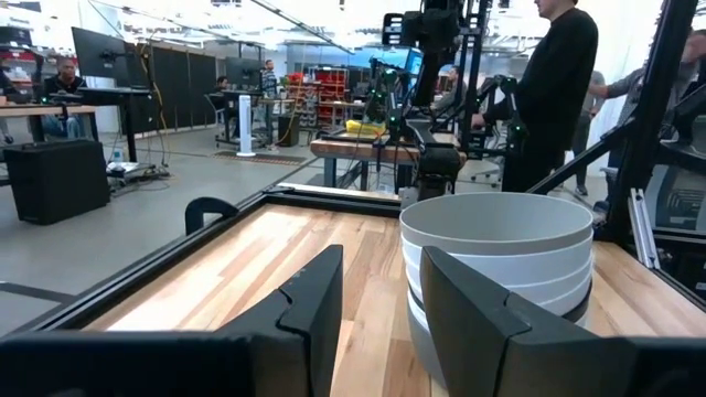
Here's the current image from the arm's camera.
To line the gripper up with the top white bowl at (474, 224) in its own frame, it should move 0.12 m to the right and 0.10 m down.
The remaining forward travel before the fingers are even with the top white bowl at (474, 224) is 0.25 m.
